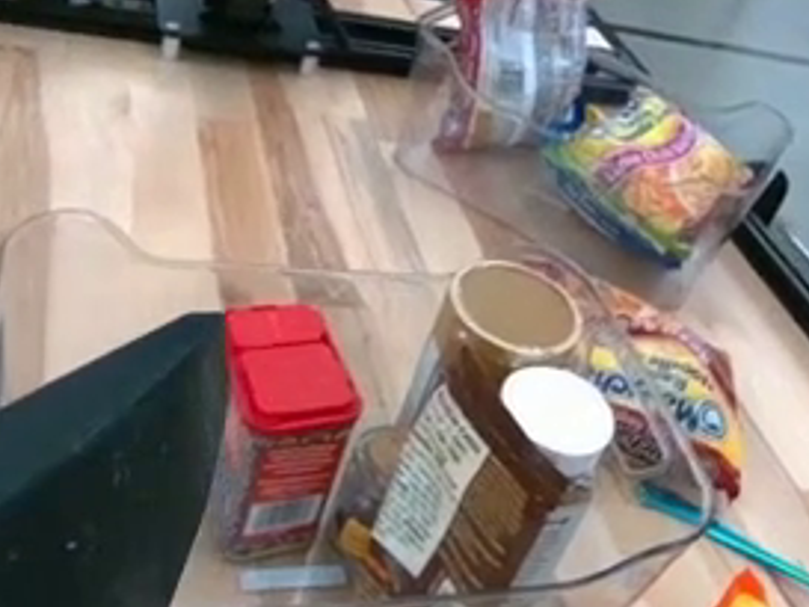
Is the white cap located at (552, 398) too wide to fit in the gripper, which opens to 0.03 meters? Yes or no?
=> Yes.
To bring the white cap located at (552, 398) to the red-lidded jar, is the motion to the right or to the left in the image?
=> Left.
